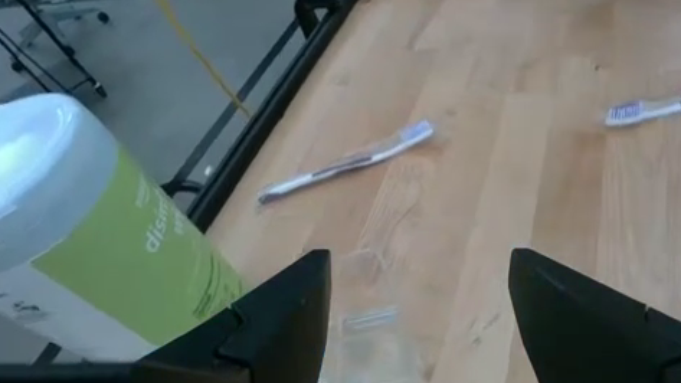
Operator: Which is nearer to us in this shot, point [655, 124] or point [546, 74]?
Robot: point [655, 124]
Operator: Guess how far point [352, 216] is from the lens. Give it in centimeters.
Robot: 42
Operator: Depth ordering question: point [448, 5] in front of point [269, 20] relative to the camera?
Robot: Yes
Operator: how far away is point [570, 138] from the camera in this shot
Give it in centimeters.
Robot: 40
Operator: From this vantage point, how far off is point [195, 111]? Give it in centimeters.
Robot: 227
